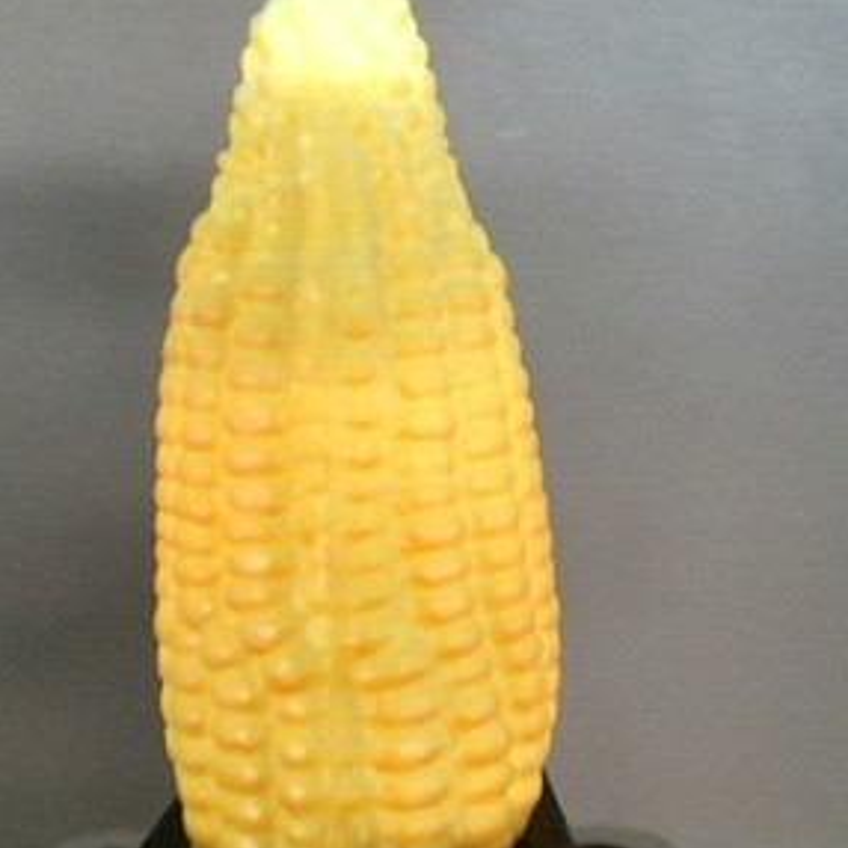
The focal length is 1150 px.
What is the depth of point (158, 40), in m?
0.274
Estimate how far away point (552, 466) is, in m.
0.292
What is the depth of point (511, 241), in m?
0.281
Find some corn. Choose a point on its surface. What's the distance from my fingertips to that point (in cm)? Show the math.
Where the fingertips would meet: at (379, 772), depth ≈ 16.4 cm
Corn: at (360, 615), depth ≈ 11.5 cm
Ahead = object depth - fingertip depth = 11.5 - 16.4 = -4.9 cm
Right of the fingertips ≈ 0.1 cm
Down from the fingertips ≈ -3.4 cm
Distance = √(ahead² + right² + down²) = √((-4.9)² + 0.1² + (-3.4)²) = 6.0 cm
